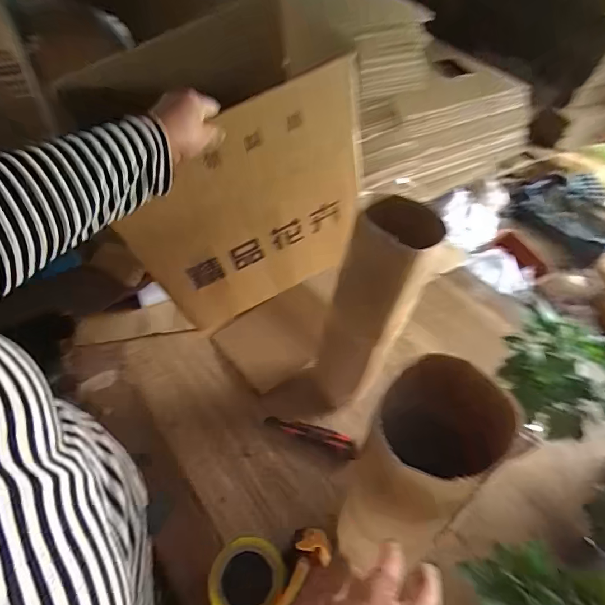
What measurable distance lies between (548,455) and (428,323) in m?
0.36

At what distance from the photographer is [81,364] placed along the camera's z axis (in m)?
0.87

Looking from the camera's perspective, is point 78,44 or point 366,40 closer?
point 366,40

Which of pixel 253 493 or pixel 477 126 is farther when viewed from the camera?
pixel 477 126

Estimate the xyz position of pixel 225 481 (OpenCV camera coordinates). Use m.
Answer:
(-0.132, 0.306, 0.713)

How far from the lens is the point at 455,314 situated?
1.02 m

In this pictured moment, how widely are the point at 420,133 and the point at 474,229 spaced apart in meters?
0.50

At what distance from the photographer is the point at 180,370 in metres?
0.86

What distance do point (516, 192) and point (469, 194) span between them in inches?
30.24

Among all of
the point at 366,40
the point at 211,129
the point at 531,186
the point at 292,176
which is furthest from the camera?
the point at 531,186

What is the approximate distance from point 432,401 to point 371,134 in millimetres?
888

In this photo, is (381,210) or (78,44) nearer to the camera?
(381,210)

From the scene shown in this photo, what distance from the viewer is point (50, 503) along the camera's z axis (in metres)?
0.26

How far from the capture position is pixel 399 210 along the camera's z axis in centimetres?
62.6

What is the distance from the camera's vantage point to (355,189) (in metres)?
0.71

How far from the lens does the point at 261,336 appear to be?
0.87 meters

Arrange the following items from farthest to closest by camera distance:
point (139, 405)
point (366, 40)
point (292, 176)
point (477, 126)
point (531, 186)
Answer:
point (531, 186)
point (477, 126)
point (366, 40)
point (139, 405)
point (292, 176)

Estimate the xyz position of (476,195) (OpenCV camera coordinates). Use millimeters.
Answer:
(674, -415, 1613)

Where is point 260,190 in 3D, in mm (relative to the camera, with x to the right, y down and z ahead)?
(-63, -170, 634)

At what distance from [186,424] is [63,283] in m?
0.42

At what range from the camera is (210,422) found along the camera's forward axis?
2.594 ft

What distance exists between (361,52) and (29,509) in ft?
3.32

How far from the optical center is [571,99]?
1.76 m
